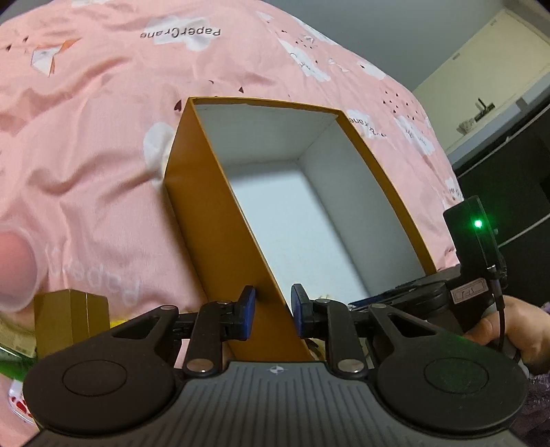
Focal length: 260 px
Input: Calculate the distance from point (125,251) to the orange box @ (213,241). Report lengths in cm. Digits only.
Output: 8.9
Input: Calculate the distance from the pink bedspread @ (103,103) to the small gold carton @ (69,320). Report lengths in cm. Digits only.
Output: 24.5
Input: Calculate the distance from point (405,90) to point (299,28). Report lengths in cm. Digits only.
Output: 58.7
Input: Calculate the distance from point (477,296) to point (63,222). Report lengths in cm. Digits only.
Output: 36.6
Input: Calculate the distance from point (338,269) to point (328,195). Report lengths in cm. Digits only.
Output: 11.0
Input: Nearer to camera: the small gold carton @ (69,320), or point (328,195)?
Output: small gold carton @ (69,320)
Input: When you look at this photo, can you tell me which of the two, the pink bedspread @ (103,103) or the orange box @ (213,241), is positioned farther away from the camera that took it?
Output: pink bedspread
